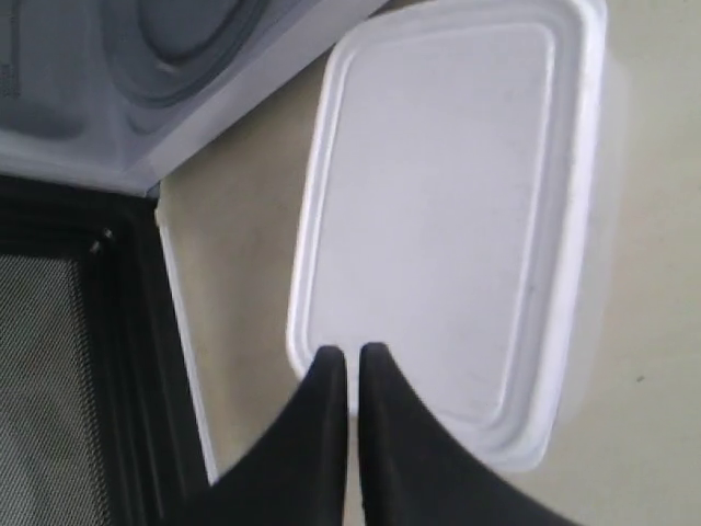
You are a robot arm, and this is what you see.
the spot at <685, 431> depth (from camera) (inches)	8.3
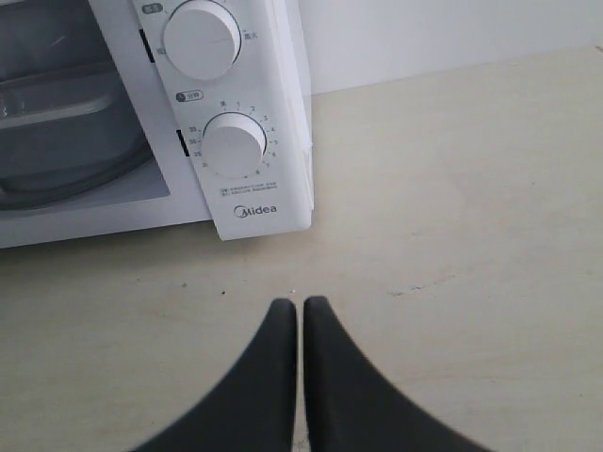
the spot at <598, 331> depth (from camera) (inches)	11.6
